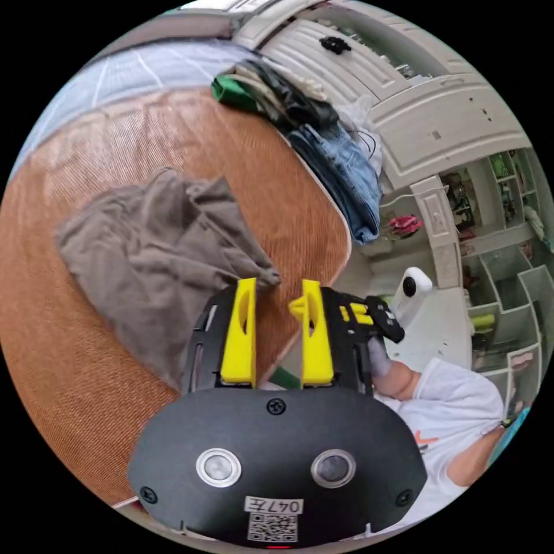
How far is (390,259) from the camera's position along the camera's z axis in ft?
16.438

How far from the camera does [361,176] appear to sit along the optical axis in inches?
61.34

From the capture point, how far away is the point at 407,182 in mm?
2496

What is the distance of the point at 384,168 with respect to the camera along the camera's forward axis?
99.82 inches

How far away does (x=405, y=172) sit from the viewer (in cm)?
240.1
